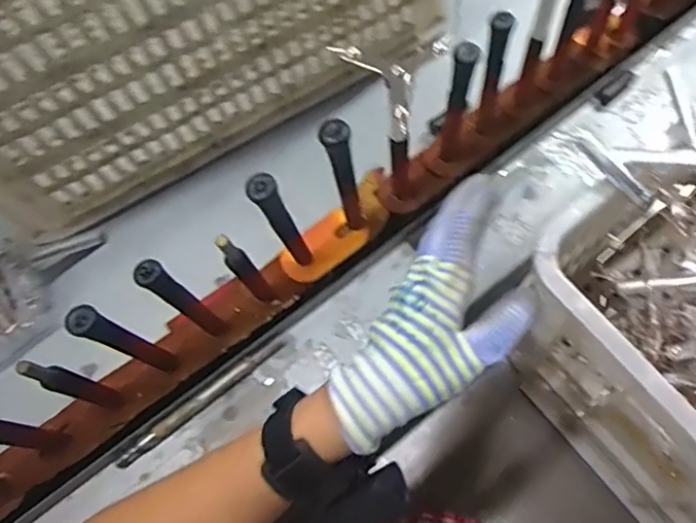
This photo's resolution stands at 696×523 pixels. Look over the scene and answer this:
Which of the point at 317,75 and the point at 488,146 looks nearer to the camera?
the point at 488,146

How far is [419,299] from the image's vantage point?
0.34 m

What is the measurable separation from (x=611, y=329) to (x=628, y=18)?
37.3cm

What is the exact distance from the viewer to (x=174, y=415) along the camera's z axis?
1.757 feet

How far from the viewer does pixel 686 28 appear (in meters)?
0.64

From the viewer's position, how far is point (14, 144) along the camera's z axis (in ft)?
1.74

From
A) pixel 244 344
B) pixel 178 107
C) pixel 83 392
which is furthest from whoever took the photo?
pixel 178 107

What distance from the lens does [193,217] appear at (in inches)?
24.83

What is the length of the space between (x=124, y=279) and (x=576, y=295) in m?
0.45

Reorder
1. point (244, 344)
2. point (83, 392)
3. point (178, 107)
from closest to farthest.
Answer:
1. point (83, 392)
2. point (244, 344)
3. point (178, 107)

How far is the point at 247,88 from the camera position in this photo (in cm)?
60.5

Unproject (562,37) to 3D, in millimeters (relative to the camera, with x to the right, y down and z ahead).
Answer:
(207, -215, 565)

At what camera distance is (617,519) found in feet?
2.14

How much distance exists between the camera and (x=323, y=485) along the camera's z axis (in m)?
0.37

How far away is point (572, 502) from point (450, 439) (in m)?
0.15

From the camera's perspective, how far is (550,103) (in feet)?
2.01

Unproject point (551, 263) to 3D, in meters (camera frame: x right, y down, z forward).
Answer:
(0.149, 0.001, 0.430)

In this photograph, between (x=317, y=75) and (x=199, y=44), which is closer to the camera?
(x=199, y=44)

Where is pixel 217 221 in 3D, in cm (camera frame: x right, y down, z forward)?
(-13.3, -4.1, 62.8)

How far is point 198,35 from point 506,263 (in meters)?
0.34

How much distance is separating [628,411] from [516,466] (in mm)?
214

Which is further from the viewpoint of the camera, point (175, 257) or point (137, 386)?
point (175, 257)

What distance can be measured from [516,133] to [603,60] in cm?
12.2
